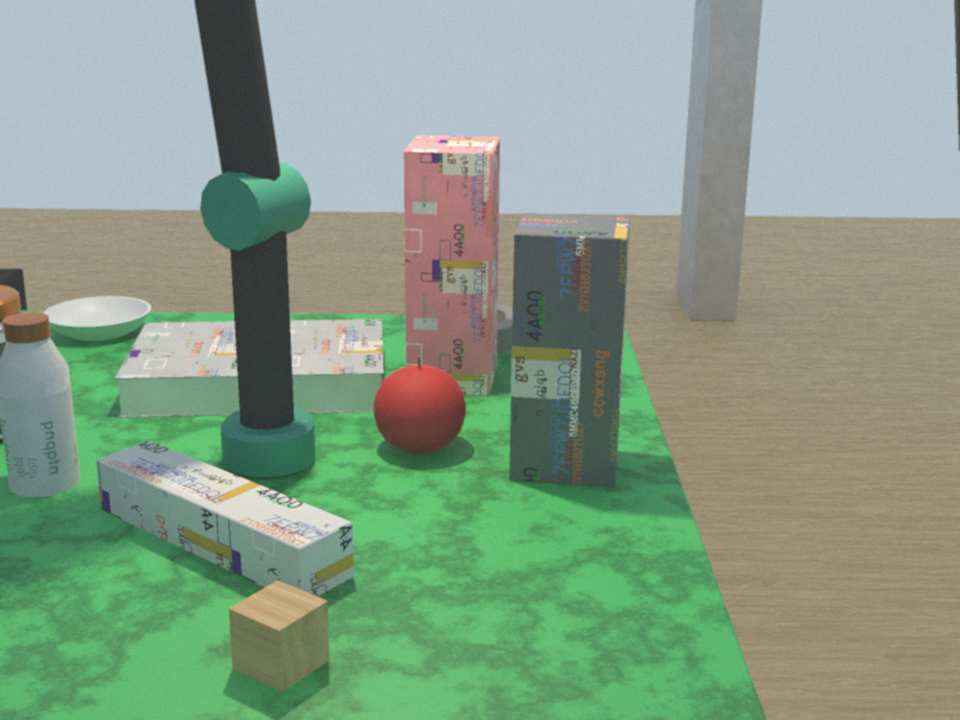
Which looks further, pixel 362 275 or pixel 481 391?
pixel 362 275

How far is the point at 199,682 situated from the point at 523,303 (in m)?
0.339

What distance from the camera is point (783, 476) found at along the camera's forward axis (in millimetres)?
2837

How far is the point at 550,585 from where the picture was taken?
75.3 centimetres

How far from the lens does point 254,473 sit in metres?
0.886

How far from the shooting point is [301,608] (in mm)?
654

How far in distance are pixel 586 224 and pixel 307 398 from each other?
0.291 meters

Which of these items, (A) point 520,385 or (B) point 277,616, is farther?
(A) point 520,385

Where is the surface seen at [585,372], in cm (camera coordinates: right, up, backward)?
(7.4, -0.9, -85.9)

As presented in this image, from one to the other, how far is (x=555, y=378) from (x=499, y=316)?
0.359m

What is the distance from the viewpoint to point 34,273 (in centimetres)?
441.5

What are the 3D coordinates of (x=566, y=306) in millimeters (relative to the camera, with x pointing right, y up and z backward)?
(60, 37, -846)

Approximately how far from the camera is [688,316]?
3985mm

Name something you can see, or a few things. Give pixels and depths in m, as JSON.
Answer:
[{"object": "book", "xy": [207, 368], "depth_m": 1.013}]

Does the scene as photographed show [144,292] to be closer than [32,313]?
No

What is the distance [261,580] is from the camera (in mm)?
746

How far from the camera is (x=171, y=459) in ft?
2.728

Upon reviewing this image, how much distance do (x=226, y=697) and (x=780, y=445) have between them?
252.2cm
